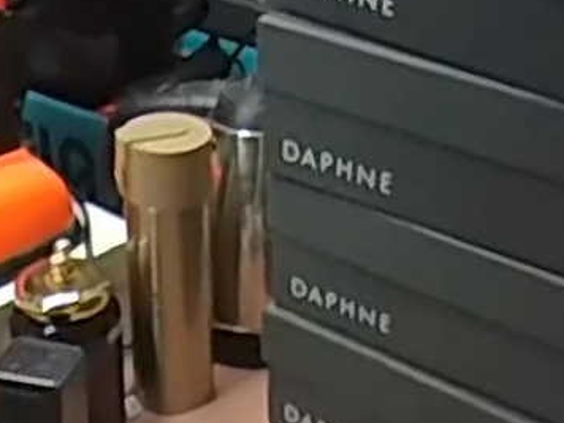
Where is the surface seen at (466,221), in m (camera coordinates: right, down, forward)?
(0.099, 0.005, 0.636)

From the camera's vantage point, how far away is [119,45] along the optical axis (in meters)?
1.169

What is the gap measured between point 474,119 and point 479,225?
0.063 m

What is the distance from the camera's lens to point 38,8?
115.8 centimetres

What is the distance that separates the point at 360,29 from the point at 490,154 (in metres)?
0.096

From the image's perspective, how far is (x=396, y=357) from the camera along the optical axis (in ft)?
2.337

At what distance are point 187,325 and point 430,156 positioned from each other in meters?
0.365

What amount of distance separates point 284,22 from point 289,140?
69mm

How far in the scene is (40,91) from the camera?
3.878 ft

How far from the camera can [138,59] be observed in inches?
46.54

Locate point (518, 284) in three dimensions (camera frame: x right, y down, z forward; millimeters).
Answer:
(127, 39, 634)

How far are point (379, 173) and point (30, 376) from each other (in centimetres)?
29.0

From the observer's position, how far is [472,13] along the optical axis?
0.585 m

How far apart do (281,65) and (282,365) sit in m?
0.207

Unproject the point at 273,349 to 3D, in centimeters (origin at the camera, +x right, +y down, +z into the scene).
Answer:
(-0.5, 8.8, 77.2)

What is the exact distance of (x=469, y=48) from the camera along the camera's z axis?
0.592m

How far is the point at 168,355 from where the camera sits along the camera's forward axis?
0.945 m

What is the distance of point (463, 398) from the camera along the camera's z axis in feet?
2.268
